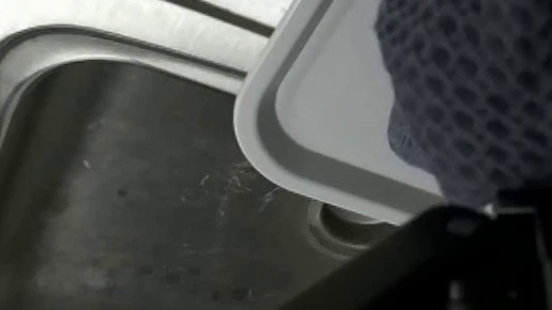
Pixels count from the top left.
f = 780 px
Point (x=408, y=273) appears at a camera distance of 10.9 cm.
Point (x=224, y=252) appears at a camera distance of 70.5 cm.
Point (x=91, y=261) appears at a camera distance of 70.4 cm.
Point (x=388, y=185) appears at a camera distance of 45.4 cm.
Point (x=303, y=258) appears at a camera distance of 71.5 cm.
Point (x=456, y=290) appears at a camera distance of 11.4 cm.
